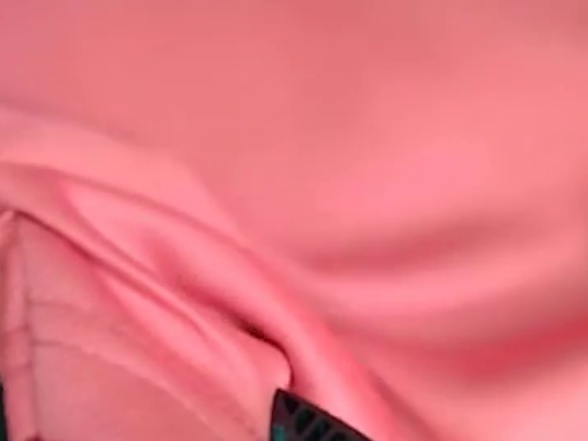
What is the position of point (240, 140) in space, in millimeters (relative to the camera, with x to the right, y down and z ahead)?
(-10, -15, 142)

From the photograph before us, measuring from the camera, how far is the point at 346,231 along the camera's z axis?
0.476ft

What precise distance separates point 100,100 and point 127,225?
2.4 centimetres

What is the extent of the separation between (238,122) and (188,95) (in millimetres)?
11

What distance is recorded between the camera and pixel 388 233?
14.7 centimetres

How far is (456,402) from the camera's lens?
148mm

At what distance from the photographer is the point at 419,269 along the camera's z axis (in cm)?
14.7

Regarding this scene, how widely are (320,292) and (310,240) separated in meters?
0.010

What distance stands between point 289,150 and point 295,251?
0.019m

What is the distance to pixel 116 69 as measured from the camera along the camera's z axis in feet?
0.453

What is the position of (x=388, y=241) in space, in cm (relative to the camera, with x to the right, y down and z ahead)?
(1.9, 0.4, 14.7)

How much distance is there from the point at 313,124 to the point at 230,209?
0.023 metres

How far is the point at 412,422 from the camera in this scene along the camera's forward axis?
147mm

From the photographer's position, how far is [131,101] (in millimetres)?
138

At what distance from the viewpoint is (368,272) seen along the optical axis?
0.146 meters

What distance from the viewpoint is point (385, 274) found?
0.480ft

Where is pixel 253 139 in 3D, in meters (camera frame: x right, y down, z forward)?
(-0.008, -0.015, 0.142)
